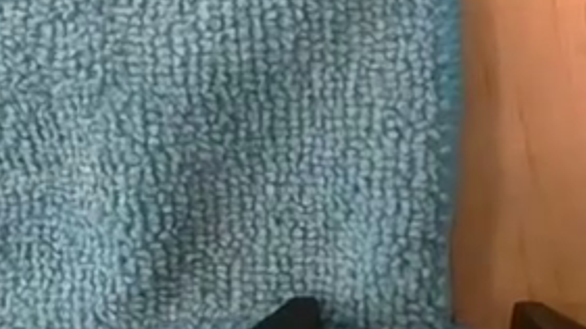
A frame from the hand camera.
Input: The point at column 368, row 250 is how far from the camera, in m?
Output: 0.096 metres.
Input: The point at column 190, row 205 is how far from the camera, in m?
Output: 0.100 metres.
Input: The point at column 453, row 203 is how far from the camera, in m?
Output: 0.093 metres.
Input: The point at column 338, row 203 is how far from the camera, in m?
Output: 0.097 metres.
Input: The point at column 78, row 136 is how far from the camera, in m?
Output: 0.100 metres.
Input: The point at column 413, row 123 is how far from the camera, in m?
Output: 0.092 metres.
